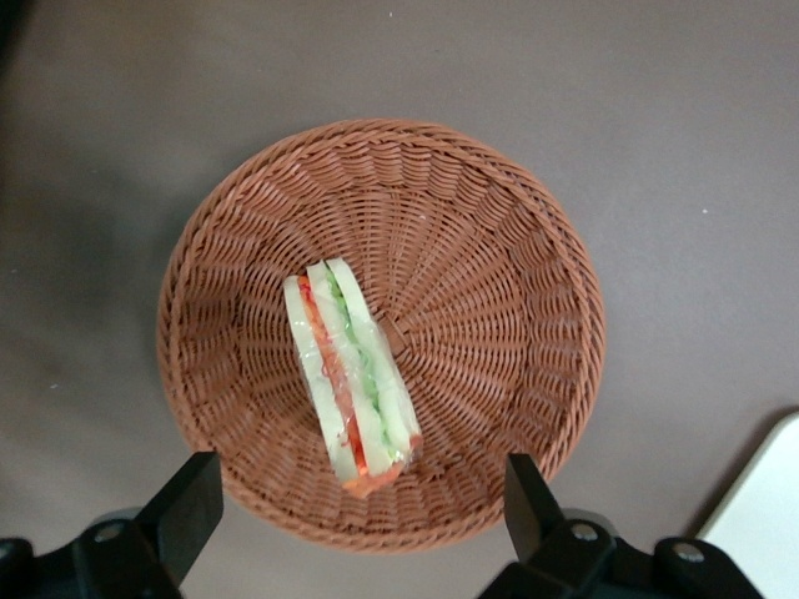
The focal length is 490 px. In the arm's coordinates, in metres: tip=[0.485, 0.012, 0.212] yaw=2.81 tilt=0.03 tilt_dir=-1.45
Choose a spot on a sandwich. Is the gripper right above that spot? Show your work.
Sandwich: pixel (353, 382)
Spot straight below the gripper: (383, 366)
Offset right in the picture ~ -0.017 m
Offset up in the picture ~ -0.007 m
Picture right, in the arm's axes = (cos(yaw), sin(yaw)) = (cos(2.81), sin(2.81)) = (-0.946, 0.326)
Picture up, in the arm's axes = (-sin(yaw), cos(yaw)) = (-0.326, -0.946)
Move = offset right * picture right + offset up * picture up = -0.017 * (-0.946, 0.326) + (-0.007) * (-0.326, -0.946) = (0.018, 0.001) m
Goal = tip + move = (0.485, 0.012) + (0.018, 0.001) = (0.503, 0.013) m
Distance to move = sqrt(0.018**2 + 0.001**2) = 0.018 m
Lined up (within 0.02 m)? 0.018 < 0.02, so yes
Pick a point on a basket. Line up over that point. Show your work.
Basket: pixel (501, 250)
Spot straight below the gripper: (383, 366)
Offset right in the picture ~ 0.082 m
Offset up in the picture ~ 0.064 m
Picture right, in the arm's axes = (cos(yaw), sin(yaw)) = (cos(2.81), sin(2.81)) = (-0.946, 0.326)
Picture up, in the arm's axes = (-sin(yaw), cos(yaw)) = (-0.326, -0.946)
Move = offset right * picture right + offset up * picture up = 0.082 * (-0.946, 0.326) + 0.064 * (-0.326, -0.946) = (-0.098, -0.034) m
Goal = tip + move = (0.485, 0.012) + (-0.098, -0.034) = (0.387, -0.022) m
Distance to move = sqrt((-0.098)**2 + (-0.034)**2) = 0.104 m
Already lined up (within 0.02 m)? 0.104 >= 0.02, so no
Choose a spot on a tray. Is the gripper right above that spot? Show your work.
Tray: pixel (764, 524)
Spot straight below the gripper: (383, 366)
Offset right in the picture ~ 0.300 m
Offset up in the picture ~ -0.160 m
Picture right, in the arm's axes = (cos(yaw), sin(yaw)) = (cos(2.81), sin(2.81)) = (-0.946, 0.326)
Picture up, in the arm's axes = (-sin(yaw), cos(yaw)) = (-0.326, -0.946)
Move = offset right * picture right + offset up * picture up = 0.300 * (-0.946, 0.326) + (-0.160) * (-0.326, -0.946) = (-0.232, 0.249) m
Goal = tip + move = (0.485, 0.012) + (-0.232, 0.249) = (0.253, 0.261) m
Distance to move = sqrt((-0.232)**2 + 0.249**2) = 0.340 m
Lined up (within 0.02 m)? 0.340 >= 0.02, so no
